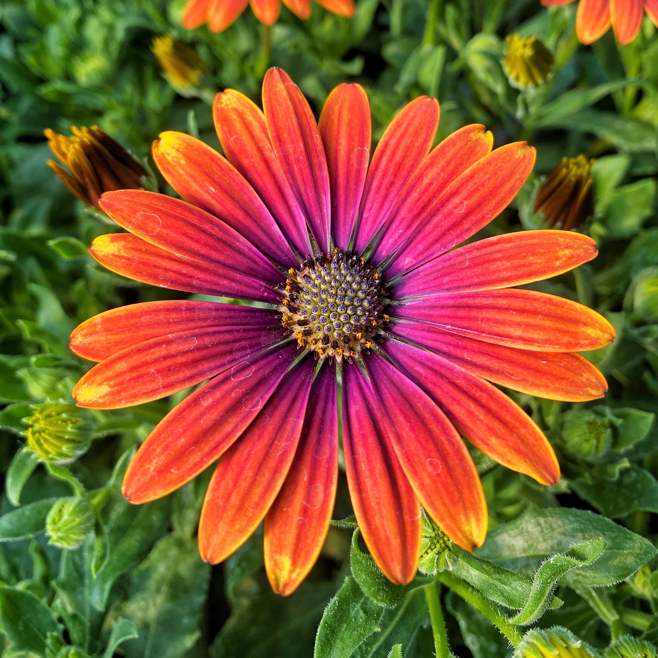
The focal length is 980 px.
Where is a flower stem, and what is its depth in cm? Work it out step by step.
Pixel: (482, 607)
Opposite edges: (441, 572), (521, 640)
Size in pixels = sqrt((521 - 441)**2 + (640 - 572)**2) = 105 px
Actual size ~ 1.3 cm
Depth = focal length * actual size / size in pixels = 980 * 1.3 / 105 = 12.1 cm
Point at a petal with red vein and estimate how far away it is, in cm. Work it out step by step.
Pixel: (304, 493)
Opposite edges: (283, 594), (334, 369)
Size in pixels = sqrt((334 - 283)**2 + (594 - 369)**2) = 231 px
Actual size ~ 2.6 cm
Depth = focal length * actual size / size in pixels = 980 * 2.6 / 231 = 11.0 cm
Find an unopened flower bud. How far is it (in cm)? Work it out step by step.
Pixel: (93, 164)
Opposite edges: (43, 134), (143, 186)
Size in pixels = sqrt((143 - 43)**2 + (186 - 134)**2) = 113 px
Actual size ~ 1.6 cm
Depth = focal length * actual size / size in pixels = 980 * 1.6 / 113 = 13.9 cm
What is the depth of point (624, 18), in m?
0.139
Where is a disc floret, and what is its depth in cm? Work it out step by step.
Pixel: (335, 305)
Opposite edges: (316, 354), (353, 254)
Size in pixels = sqrt((353 - 316)**2 + (354 - 254)**2) = 107 px
Actual size ~ 1.5 cm
Depth = focal length * actual size / size in pixels = 980 * 1.5 / 107 = 13.7 cm
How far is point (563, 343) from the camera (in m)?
0.112
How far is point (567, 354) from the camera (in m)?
0.115
